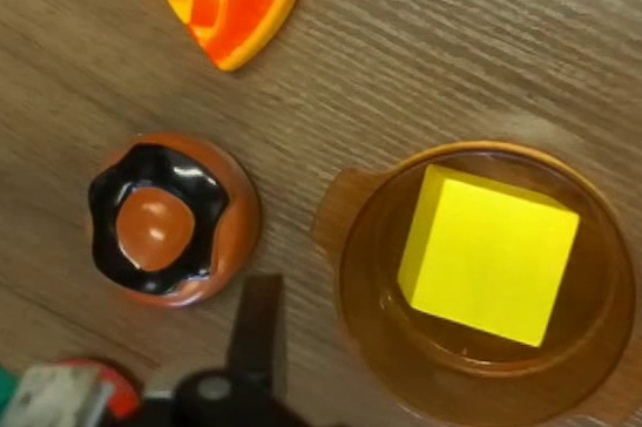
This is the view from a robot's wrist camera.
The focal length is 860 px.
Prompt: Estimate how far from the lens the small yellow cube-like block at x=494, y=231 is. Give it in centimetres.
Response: Roughly 24.9 cm.

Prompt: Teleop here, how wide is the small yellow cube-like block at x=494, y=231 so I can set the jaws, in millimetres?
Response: Close to 47 mm.

